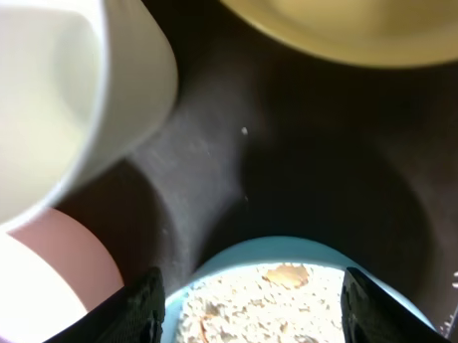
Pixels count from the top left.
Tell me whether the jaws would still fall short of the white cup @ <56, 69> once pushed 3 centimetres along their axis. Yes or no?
yes
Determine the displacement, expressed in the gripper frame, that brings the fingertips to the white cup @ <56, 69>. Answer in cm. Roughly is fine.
It's 8 centimetres left, 6 centimetres up and 7 centimetres forward.
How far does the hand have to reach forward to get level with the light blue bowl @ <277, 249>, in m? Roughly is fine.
Estimated 0.05 metres.
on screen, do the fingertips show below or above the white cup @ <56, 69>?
In the camera image, the fingertips are below the white cup @ <56, 69>.
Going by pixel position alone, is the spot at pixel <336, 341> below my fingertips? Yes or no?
Yes.
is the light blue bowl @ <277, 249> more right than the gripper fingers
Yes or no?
yes
